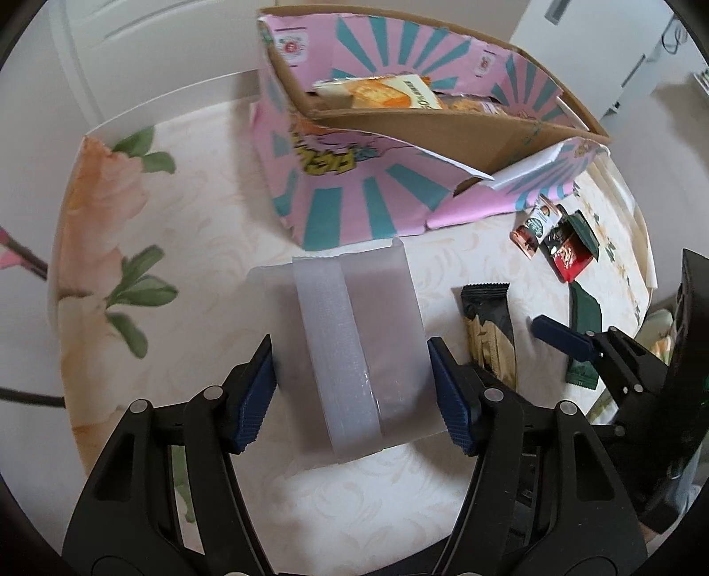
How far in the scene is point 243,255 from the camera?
161 mm

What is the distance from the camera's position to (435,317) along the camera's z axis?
0.541 ft

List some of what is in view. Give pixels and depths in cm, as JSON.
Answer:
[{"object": "white translucent snack packet", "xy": [350, 350], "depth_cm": 9.6}, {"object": "orange snack packet", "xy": [390, 91], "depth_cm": 16.7}]

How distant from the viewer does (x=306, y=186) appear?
0.11m

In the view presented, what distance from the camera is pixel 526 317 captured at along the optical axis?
176 millimetres

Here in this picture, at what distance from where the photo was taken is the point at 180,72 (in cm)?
15.5

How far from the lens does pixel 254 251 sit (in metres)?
0.16

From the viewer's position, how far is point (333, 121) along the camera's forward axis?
0.259 feet

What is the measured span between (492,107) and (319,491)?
356 millimetres

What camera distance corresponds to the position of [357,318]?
0.10 meters

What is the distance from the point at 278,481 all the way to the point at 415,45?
0.36 metres

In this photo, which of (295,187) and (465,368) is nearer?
(465,368)

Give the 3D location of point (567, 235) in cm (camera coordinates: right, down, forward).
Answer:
(20.3, -3.3, 20.0)

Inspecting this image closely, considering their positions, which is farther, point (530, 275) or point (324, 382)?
point (530, 275)

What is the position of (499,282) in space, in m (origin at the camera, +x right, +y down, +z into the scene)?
(0.107, 0.010, 0.183)

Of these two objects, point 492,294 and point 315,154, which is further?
point 492,294

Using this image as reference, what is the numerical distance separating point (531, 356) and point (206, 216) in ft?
0.83

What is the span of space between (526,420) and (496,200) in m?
0.17
